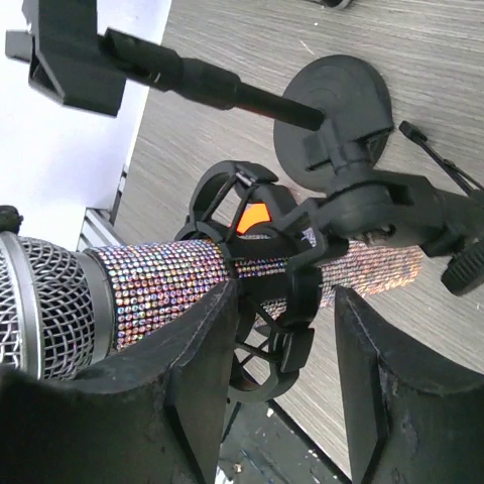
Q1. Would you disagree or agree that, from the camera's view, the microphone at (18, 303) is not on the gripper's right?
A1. Agree.

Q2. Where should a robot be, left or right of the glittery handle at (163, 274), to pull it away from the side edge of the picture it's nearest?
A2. Right.

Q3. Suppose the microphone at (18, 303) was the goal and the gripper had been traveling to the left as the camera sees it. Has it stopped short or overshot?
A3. Stopped short.

